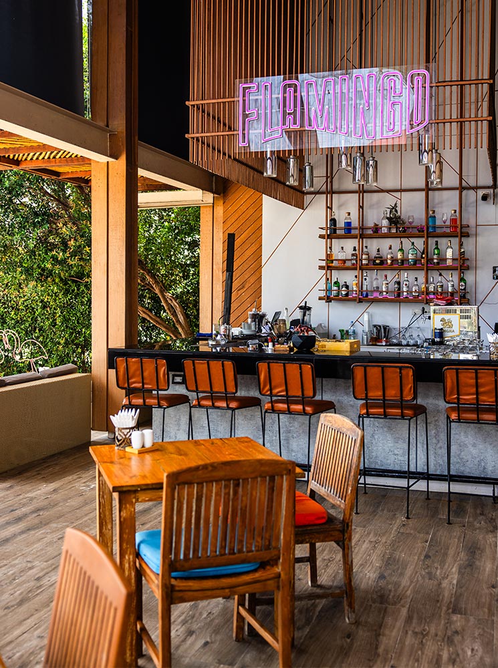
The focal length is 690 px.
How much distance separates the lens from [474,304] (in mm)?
8992

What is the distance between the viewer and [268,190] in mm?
8430

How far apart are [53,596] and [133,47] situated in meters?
5.95

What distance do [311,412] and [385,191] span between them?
502 cm

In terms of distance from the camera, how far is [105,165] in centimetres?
752

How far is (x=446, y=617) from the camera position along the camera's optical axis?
336 centimetres

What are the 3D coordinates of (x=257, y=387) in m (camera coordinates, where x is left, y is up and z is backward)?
(-0.08, -0.47, -6.09)

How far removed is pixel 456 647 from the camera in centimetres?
306

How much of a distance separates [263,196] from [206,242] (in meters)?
1.27

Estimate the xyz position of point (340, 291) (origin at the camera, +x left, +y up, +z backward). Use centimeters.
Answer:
(-125, 58, -949)

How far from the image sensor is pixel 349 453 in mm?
3117

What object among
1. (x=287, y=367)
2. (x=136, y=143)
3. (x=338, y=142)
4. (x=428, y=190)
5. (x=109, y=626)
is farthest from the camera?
(x=428, y=190)

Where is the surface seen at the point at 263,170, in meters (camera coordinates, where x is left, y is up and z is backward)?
(-0.16, 1.74, -7.38)

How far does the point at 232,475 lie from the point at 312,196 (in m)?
7.76

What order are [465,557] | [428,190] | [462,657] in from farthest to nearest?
[428,190] > [465,557] > [462,657]

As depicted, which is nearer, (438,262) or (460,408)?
(460,408)

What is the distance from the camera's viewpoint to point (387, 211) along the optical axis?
30.5 feet

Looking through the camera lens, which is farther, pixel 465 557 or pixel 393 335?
pixel 393 335

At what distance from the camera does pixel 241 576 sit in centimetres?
252

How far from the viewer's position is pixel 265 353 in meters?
5.66

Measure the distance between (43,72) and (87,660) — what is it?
6.03 metres

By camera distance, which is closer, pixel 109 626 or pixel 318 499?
pixel 109 626

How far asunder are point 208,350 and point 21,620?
122 inches
